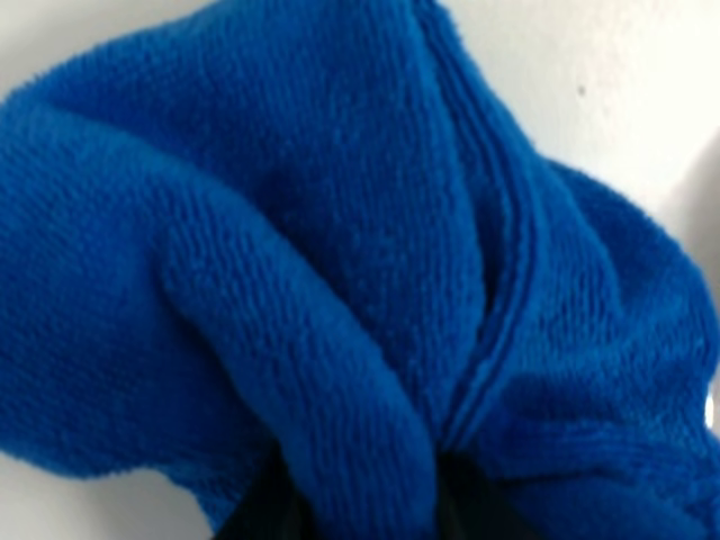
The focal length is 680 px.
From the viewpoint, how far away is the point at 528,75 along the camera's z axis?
118mm

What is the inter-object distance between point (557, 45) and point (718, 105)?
32mm

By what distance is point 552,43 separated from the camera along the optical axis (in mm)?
117

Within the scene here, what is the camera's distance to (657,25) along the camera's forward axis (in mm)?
119

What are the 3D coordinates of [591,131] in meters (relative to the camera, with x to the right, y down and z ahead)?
(0.041, -0.024, 0.122)

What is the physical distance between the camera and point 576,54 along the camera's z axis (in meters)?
0.118

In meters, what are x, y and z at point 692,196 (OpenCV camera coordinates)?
(0.062, -0.013, 0.129)

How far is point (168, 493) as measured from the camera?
0.127 m

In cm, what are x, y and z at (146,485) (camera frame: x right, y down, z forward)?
(-3.8, 4.0, 12.5)

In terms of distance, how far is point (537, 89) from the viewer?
0.390 feet

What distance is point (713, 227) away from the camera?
131 mm

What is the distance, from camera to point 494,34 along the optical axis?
115 millimetres

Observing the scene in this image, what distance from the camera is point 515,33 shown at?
0.380 feet
